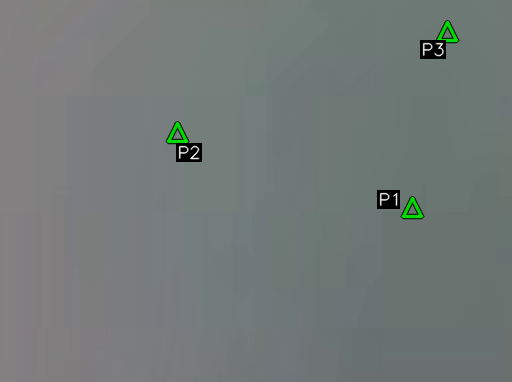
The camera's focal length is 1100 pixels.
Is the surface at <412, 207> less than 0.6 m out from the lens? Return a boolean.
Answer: True
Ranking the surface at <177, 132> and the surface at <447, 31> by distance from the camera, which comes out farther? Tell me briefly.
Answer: Looks like the surface at <447, 31>.
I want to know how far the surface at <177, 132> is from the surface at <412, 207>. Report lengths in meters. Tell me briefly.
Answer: Estimated: 0.095 m.
